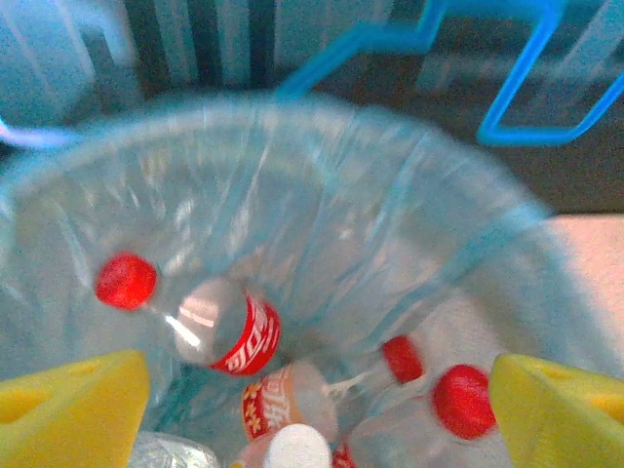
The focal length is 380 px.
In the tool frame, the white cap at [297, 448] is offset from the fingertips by 0.9 cm to the left, 9.9 cm down and 4.6 cm forward.
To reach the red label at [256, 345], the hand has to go left.
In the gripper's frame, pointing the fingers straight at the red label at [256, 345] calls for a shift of 4.3 cm to the left and 12.1 cm down.
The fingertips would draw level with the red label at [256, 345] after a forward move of 13.6 cm.
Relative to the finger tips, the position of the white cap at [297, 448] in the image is lower.
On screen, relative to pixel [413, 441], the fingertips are higher.
